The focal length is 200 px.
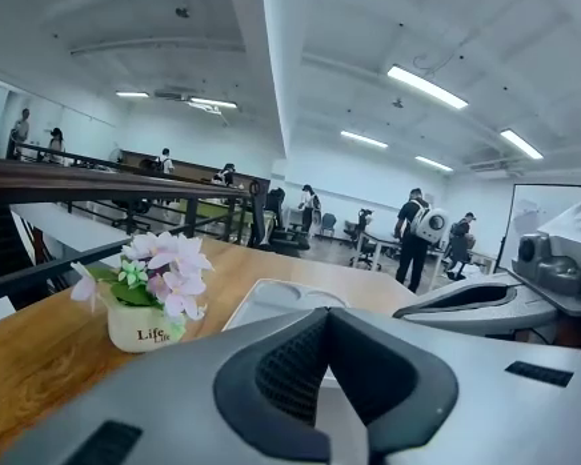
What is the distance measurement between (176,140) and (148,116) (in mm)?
1021

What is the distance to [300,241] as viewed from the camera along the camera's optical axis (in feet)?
9.039

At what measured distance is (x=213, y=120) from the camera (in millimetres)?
5084

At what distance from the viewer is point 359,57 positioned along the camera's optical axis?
2459 millimetres

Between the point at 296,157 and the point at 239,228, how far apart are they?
3.376 m

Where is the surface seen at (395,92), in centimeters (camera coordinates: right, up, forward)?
(187.1, 260.8, 287.9)

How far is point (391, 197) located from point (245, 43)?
15.960 ft

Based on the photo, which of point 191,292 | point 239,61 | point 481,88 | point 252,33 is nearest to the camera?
point 191,292

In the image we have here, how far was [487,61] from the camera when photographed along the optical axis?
1.382m

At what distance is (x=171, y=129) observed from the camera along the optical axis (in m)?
4.703

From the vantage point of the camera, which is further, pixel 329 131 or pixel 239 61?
pixel 329 131

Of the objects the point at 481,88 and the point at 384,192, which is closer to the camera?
the point at 481,88

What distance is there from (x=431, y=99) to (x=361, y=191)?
2.792m

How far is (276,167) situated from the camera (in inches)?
206.38

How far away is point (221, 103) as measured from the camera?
14.350ft

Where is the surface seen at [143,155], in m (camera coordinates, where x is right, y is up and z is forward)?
(-3.851, 1.868, 4.511)

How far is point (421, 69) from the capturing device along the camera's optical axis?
2.162 m

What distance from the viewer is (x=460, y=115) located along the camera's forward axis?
264.6 centimetres

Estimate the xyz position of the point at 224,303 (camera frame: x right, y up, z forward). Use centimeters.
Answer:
(-15.7, -16.6, 46.7)

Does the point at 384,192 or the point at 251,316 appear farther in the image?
the point at 384,192

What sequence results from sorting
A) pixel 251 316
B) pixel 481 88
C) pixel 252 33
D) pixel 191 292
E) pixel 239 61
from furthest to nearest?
pixel 239 61 → pixel 481 88 → pixel 252 33 → pixel 251 316 → pixel 191 292

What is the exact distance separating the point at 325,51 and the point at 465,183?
5.083 m

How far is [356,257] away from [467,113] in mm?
3660
